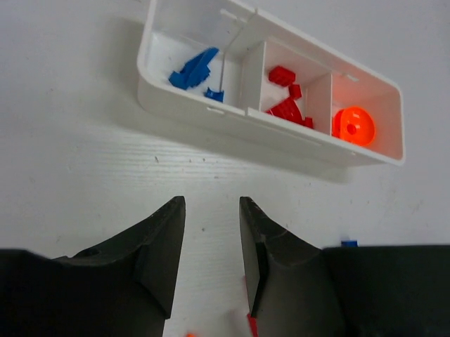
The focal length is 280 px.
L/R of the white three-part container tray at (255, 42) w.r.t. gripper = right
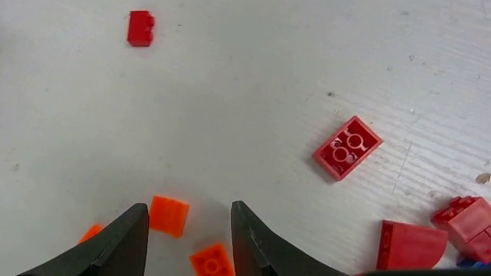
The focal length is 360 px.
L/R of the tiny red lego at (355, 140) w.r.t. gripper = right
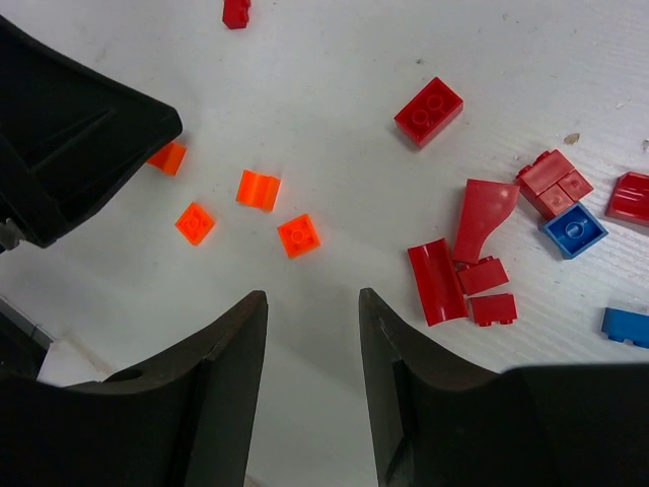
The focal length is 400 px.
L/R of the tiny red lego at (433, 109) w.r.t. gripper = right
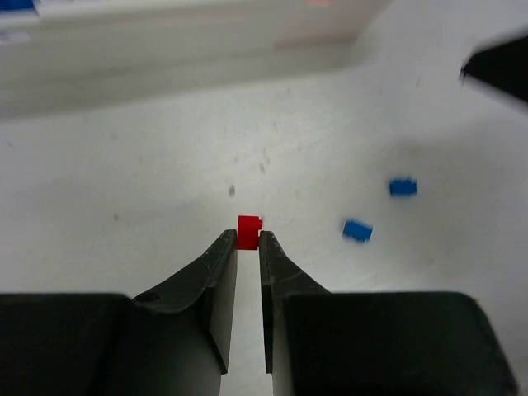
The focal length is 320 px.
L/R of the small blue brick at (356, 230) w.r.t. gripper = right
